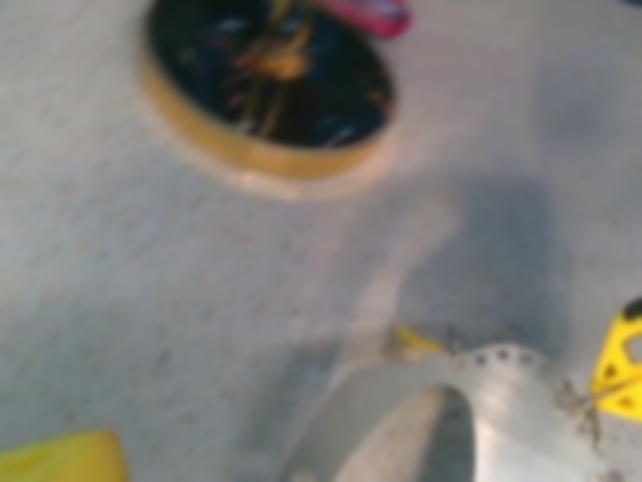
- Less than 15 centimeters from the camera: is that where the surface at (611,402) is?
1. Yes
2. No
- 2
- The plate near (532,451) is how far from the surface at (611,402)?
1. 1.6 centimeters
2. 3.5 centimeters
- 2
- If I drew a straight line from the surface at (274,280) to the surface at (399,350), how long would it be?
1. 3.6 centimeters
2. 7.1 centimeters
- 2
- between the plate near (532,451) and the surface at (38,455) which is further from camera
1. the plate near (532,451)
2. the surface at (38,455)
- 1
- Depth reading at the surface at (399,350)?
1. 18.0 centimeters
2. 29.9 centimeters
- 2
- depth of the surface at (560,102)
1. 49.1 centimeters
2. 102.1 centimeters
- 1
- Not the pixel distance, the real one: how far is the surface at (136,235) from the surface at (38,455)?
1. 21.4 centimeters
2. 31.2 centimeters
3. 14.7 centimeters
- 1
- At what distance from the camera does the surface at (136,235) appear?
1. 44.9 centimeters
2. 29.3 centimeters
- 2
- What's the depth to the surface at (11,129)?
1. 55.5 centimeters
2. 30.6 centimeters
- 2
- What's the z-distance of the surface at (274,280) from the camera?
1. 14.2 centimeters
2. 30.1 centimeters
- 2
